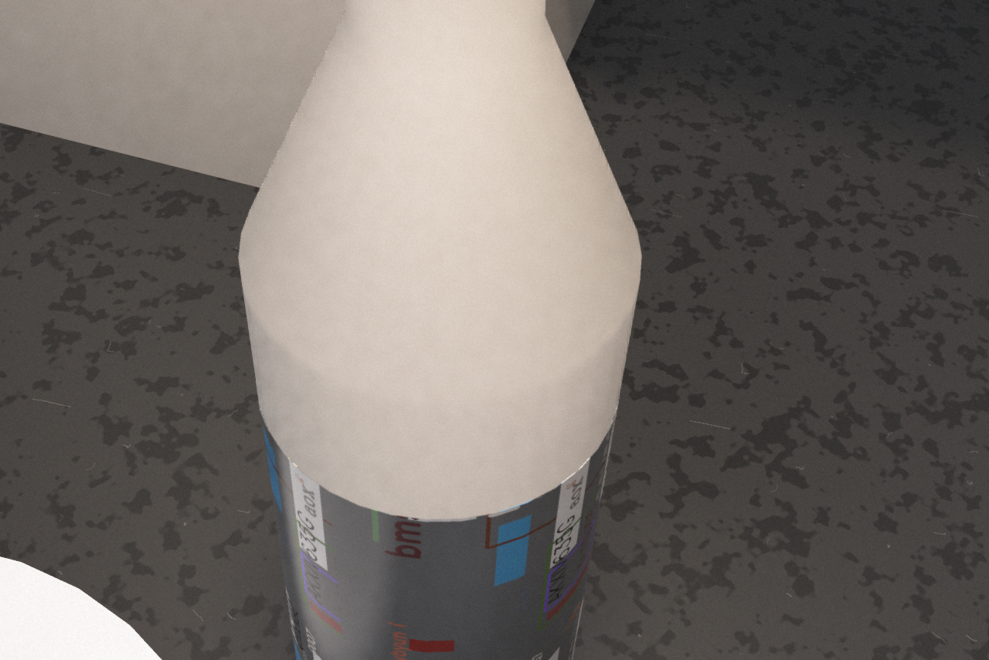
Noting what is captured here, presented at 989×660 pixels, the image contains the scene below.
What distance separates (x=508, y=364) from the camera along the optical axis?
0.733ft

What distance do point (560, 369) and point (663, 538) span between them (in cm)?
21.3

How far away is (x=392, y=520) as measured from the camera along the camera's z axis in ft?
0.827

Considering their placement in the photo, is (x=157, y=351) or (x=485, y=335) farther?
(x=157, y=351)

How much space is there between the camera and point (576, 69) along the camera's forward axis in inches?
23.36

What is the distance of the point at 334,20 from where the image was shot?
0.459 metres

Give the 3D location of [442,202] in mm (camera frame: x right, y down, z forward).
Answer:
(-8, -20, 209)

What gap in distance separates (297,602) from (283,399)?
0.265 ft

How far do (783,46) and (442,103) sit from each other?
444mm

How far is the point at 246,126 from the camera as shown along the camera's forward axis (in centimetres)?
51.0

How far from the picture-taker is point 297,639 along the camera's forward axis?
0.326 metres

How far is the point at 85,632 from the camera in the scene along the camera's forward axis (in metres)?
0.381

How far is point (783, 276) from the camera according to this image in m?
0.511

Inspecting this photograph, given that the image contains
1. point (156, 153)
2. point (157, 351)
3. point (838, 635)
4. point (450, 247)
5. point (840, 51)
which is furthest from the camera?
point (840, 51)

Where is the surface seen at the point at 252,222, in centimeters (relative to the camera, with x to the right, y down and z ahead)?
(-4.4, -2.0, 24.1)

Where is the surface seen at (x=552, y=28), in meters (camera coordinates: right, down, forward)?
(0.023, -0.118, 0.516)

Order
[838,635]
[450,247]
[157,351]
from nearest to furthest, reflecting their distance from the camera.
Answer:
[450,247]
[838,635]
[157,351]

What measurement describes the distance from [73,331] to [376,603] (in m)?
0.243

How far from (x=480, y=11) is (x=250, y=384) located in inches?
11.43

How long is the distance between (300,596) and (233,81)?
0.832 feet

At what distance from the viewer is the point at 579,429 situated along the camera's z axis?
24.8 centimetres

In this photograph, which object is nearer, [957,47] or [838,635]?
[838,635]

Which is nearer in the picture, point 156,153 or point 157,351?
point 157,351
